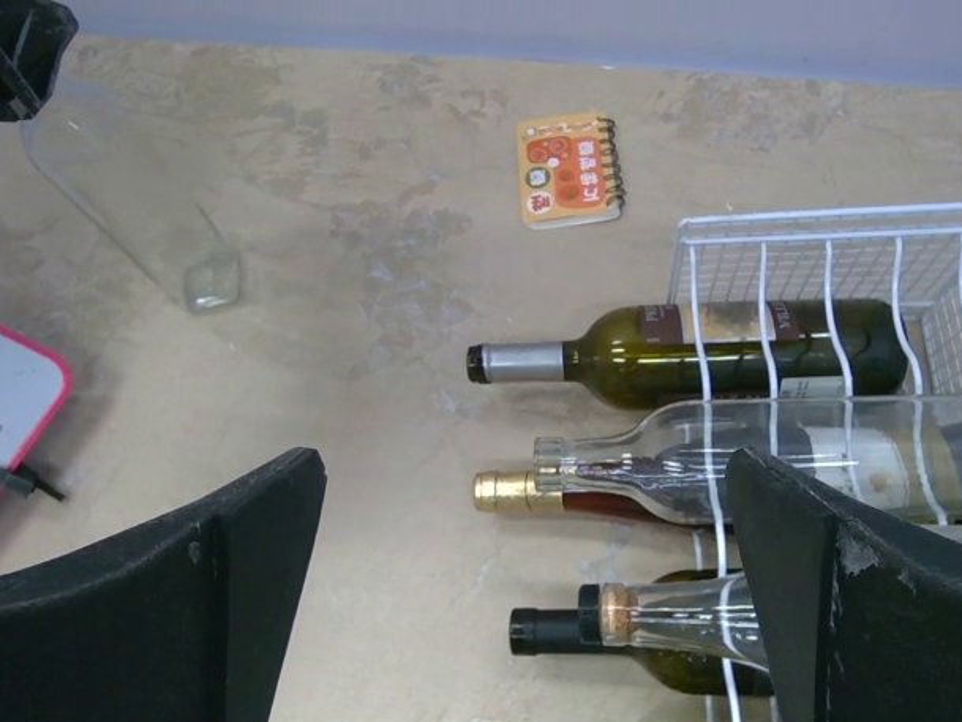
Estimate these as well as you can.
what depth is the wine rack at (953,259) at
43.3 cm
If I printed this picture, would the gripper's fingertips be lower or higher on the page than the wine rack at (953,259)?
Lower
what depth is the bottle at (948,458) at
37.5 cm
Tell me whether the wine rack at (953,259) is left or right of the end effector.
Right
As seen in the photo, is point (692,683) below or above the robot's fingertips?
Below
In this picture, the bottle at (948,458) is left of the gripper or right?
Right
